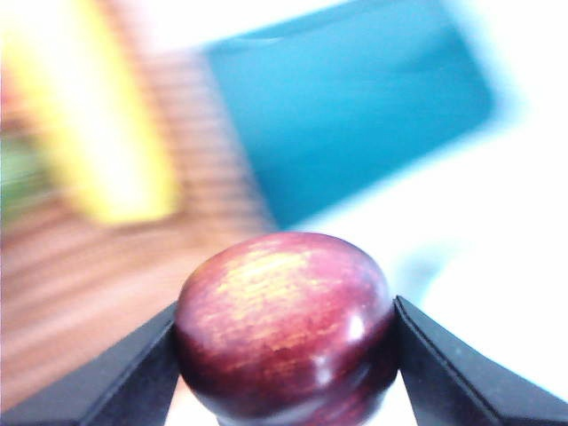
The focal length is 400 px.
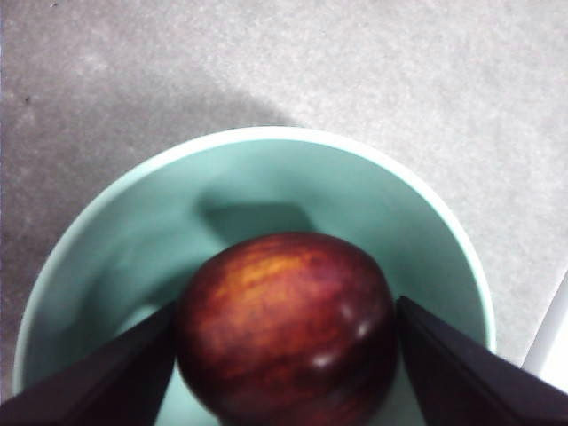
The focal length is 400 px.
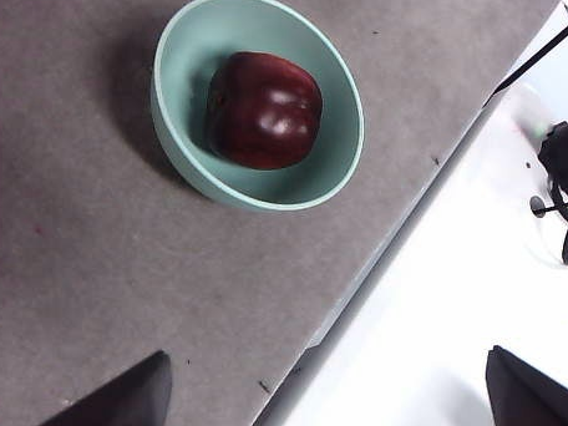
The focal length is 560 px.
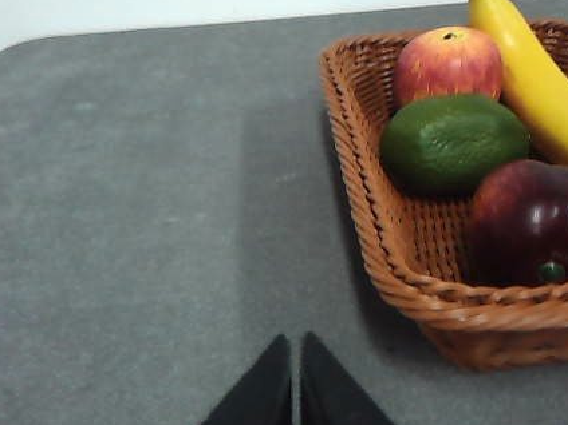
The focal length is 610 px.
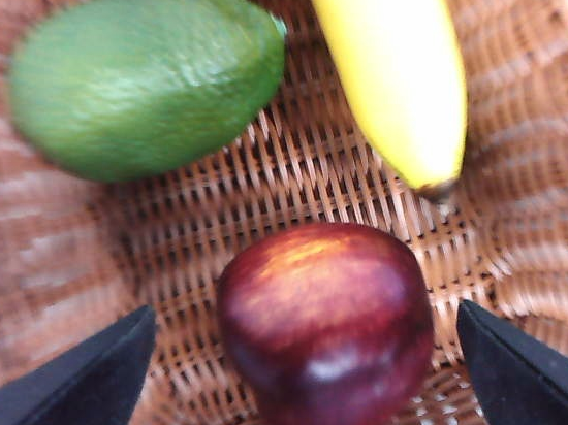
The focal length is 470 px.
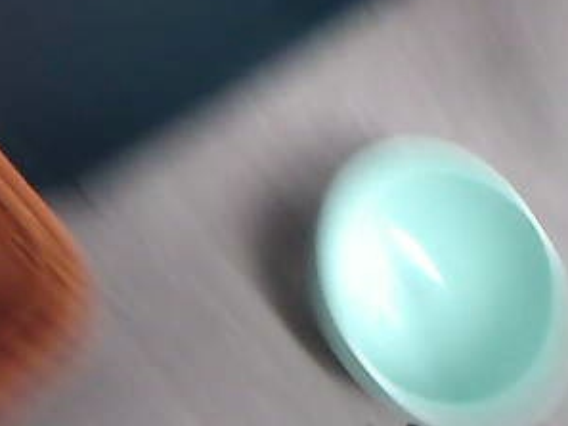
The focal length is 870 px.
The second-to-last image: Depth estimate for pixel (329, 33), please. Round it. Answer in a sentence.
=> Relative to the camera, pixel (329, 33) sits at a depth of 15 centimetres.
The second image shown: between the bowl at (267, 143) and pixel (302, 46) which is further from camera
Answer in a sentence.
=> For the bowl at (267, 143) versus pixel (302, 46), the deeper object is pixel (302, 46).
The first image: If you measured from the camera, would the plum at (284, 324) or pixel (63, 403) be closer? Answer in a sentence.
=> In the comparison between the plum at (284, 324) and pixel (63, 403), the closer to the camera is pixel (63, 403).
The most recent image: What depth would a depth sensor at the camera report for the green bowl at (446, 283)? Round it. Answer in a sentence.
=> The z-distance from the camera to the green bowl at (446, 283) is 43 centimetres.
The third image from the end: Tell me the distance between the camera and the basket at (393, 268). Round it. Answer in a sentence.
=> The basket at (393, 268) is at a depth of 23 centimetres.
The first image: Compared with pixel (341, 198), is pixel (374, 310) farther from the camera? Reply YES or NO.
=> NO
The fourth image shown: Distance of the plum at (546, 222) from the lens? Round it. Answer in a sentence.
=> Along the camera's viewing axis, the plum at (546, 222) is 25 centimetres out.
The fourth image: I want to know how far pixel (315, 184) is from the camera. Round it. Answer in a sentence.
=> The range from the camera to pixel (315, 184) is 39 centimetres.
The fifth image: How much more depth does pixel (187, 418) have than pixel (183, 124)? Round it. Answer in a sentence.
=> The depth gap between pixel (183, 124) and the farther pixel (187, 418) is 5 centimetres.
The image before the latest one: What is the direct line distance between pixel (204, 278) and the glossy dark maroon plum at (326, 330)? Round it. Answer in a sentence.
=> Pixel (204, 278) and the glossy dark maroon plum at (326, 330) sit about 8 centimetres from each other.
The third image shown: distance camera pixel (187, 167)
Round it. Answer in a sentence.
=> Relative to the camera, pixel (187, 167) sits at a depth of 28 centimetres.
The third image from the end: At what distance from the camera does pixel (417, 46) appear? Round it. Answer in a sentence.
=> As far as I can tell, pixel (417, 46) is 38 centimetres from the camera.
